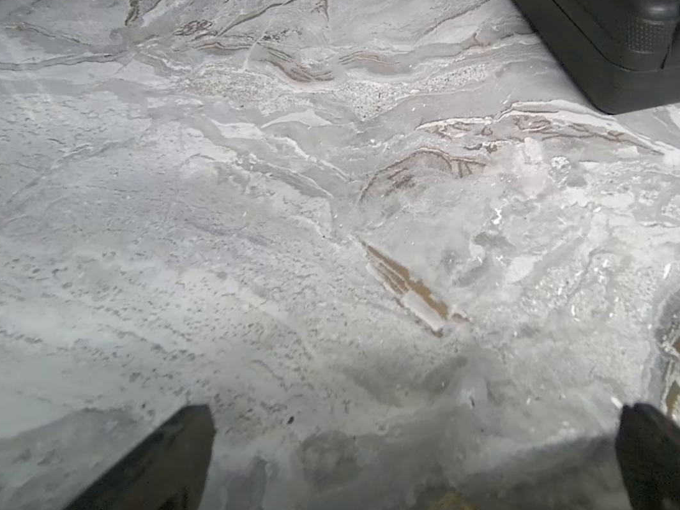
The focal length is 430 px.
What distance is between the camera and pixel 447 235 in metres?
0.19

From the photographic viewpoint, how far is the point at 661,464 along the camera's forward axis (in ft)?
0.25

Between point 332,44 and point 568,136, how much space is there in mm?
160

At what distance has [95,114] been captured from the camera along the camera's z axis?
0.852ft

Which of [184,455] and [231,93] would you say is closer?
[184,455]

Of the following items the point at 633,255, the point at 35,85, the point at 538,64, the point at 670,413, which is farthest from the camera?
the point at 35,85

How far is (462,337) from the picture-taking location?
16.3 centimetres

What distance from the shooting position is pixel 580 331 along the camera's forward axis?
156 mm

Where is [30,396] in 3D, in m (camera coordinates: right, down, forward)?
(-0.103, 0.043, 0.179)

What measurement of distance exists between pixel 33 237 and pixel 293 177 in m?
0.11

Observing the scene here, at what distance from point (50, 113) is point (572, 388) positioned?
0.29 m

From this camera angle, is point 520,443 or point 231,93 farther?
point 231,93

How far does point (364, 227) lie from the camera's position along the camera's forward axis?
0.20 m

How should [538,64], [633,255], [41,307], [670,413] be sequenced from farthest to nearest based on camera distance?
[538,64] → [41,307] → [633,255] → [670,413]

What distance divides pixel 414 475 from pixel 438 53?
22.1 cm

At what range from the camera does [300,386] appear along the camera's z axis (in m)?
0.17

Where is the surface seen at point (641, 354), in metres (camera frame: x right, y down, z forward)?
(0.113, 0.035, 0.148)

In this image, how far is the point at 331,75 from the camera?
0.26 metres

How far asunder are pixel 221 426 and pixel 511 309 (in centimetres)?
11.0

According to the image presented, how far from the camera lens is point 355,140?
225mm

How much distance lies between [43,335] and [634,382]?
220 millimetres

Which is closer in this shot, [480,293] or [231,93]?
[480,293]

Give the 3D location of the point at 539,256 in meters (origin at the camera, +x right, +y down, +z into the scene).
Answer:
(0.086, 0.001, 0.175)
